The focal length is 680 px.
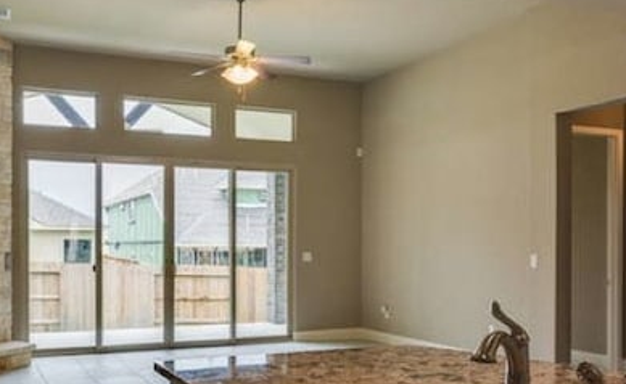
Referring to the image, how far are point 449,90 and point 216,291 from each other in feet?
12.0

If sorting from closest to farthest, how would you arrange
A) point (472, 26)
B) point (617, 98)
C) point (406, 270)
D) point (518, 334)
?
1. point (518, 334)
2. point (617, 98)
3. point (472, 26)
4. point (406, 270)

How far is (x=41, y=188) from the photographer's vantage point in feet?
24.5

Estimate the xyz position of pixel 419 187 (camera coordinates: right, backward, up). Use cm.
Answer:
(125, -815, 5)

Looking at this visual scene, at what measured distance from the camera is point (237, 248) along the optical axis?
27.7 ft

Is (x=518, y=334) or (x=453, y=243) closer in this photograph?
(x=518, y=334)

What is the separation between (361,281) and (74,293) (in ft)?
12.3

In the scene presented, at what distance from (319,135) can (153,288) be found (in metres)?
2.94

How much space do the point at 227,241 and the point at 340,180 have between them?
178 centimetres

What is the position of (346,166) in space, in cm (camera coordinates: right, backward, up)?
(45, -917, 34)

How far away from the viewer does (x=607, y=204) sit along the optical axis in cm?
713

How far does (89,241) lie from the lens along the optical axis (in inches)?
300

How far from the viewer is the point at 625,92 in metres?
5.59

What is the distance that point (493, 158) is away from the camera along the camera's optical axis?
23.3 feet

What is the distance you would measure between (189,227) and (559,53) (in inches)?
177

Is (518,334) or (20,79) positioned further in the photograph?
(20,79)

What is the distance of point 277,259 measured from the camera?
8.73 m

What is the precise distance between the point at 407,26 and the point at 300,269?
3414mm

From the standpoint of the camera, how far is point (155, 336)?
7927mm

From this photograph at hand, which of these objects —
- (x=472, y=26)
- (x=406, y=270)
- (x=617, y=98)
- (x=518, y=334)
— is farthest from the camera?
(x=406, y=270)

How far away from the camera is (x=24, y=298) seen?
23.8ft

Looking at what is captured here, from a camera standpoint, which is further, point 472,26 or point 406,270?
point 406,270

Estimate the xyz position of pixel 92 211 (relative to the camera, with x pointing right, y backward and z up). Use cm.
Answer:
(-255, -767, -22)
